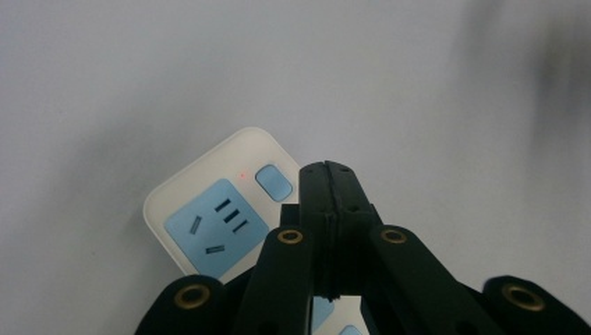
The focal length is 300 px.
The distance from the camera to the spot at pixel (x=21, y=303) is 139 mm.
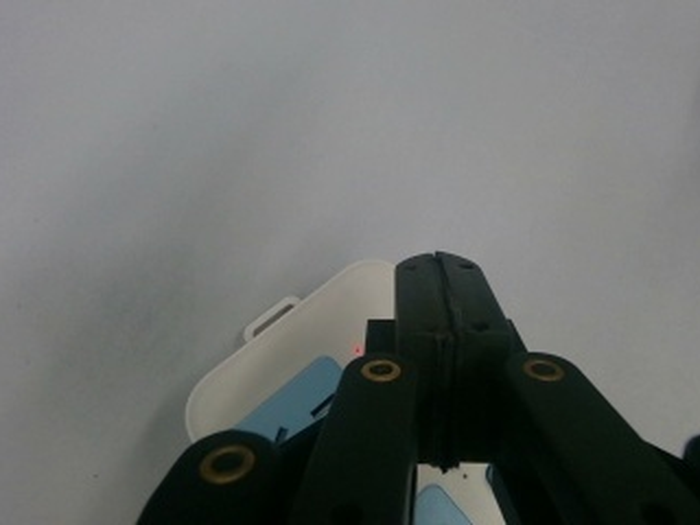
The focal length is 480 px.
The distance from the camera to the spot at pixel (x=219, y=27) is 199 mm.
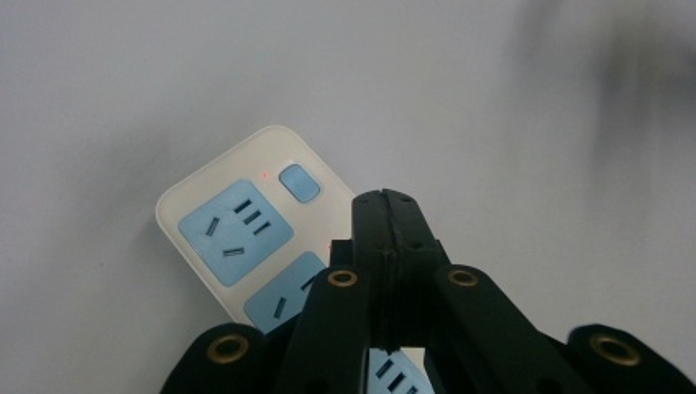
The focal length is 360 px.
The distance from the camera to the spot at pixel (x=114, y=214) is 170 mm.
